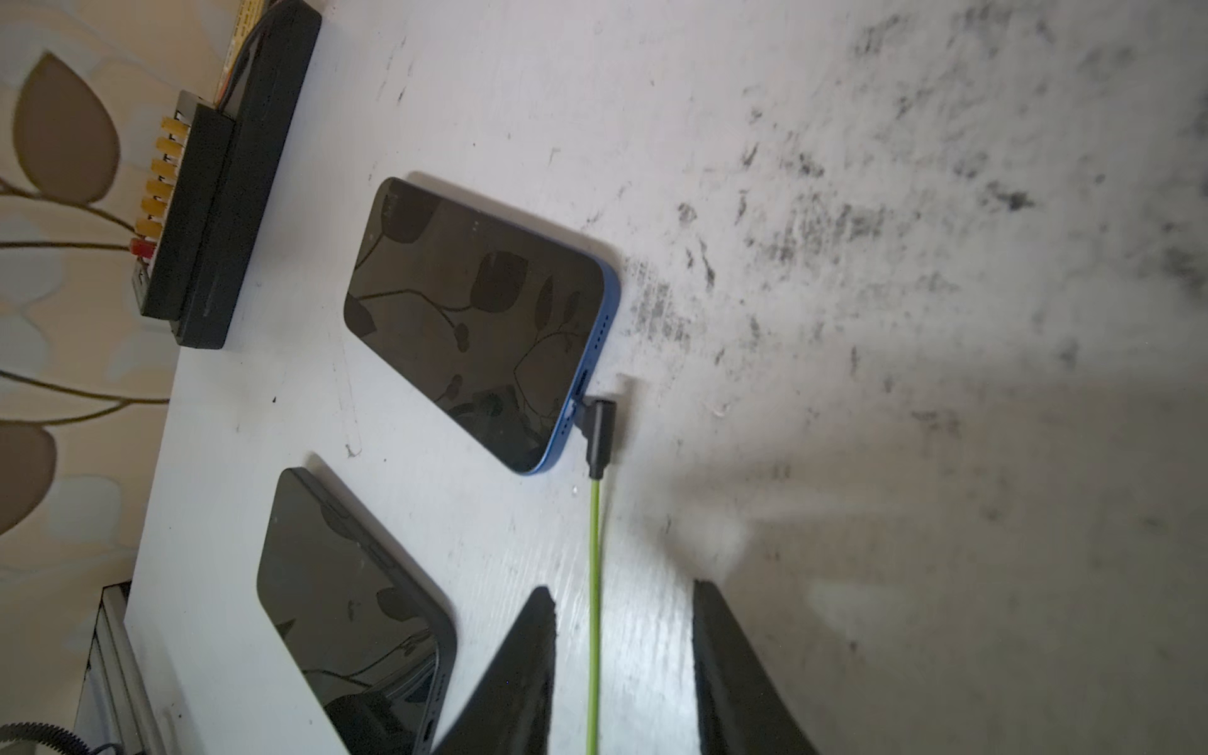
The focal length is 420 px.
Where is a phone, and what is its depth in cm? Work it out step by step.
Pixel: (484, 307)
Endpoints: (436, 405), (508, 222)
Apparent size = sqrt((508 - 436)**2 + (405 - 222)**2) = 197 px
True size ~ 7.2 cm
Distance = focal length * true size / apparent size = 420 * 7.2 / 197 = 15.4 cm
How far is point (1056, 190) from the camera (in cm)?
8.3
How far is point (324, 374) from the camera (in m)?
0.235
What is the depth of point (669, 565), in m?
0.115
